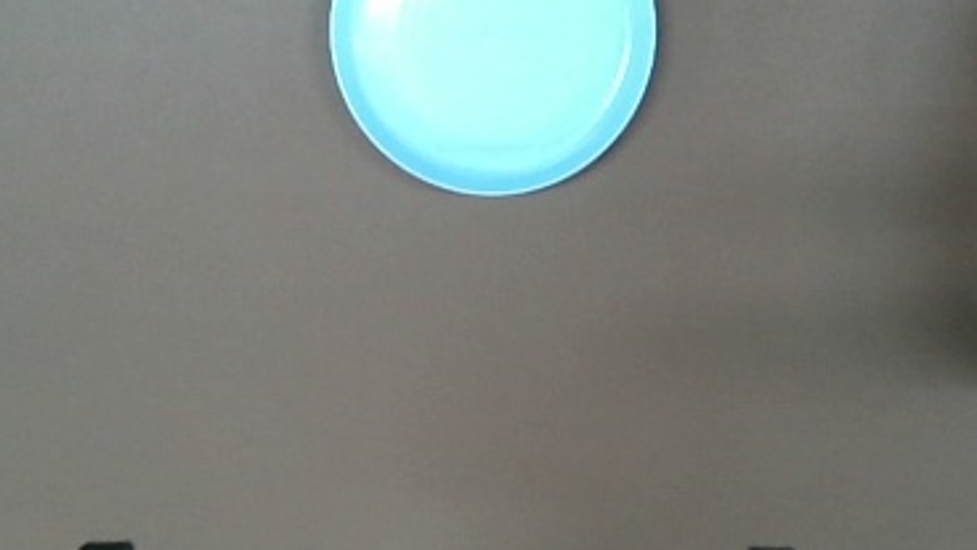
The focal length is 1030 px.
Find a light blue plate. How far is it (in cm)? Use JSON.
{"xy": [492, 6], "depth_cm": 59.2}
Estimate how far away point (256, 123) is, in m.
0.62
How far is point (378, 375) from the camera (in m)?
0.64
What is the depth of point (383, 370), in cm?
63.6
